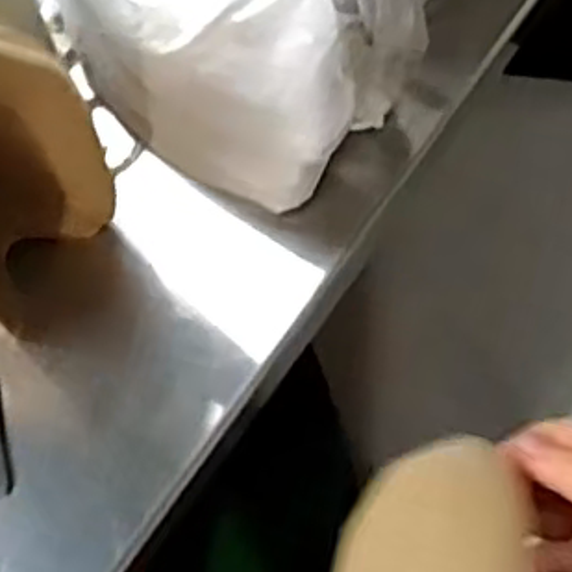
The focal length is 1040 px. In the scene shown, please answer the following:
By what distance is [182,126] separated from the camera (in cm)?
45.9

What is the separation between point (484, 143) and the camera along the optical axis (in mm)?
733

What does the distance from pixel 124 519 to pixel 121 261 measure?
0.391 feet

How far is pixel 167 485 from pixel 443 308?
1.083 ft

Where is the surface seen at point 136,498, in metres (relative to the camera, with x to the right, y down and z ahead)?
(-0.063, 0.089, 0.437)

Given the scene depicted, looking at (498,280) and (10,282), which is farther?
(498,280)

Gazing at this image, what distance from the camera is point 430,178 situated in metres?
0.732

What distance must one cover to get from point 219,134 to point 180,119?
0.020 meters

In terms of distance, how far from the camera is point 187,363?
1.498 feet

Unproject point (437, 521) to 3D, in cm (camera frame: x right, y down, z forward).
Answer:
(6.6, 10.2, 46.3)

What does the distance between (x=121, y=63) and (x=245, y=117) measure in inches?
2.59

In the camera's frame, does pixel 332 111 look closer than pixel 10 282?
Yes

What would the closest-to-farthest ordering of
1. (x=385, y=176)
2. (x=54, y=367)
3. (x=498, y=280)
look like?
(x=54, y=367) < (x=385, y=176) < (x=498, y=280)

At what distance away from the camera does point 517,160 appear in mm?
729

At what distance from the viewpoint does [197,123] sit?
45.2cm

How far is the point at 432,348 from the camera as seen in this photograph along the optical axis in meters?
0.718

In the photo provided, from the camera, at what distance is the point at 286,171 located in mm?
451

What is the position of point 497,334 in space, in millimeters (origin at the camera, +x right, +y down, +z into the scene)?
(143, 32, 717)

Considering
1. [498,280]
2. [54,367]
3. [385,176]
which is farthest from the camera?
[498,280]

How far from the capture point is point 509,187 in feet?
2.388

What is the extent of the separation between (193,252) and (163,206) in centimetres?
4.1

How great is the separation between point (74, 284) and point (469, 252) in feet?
1.095

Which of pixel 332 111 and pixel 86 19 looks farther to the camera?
pixel 86 19
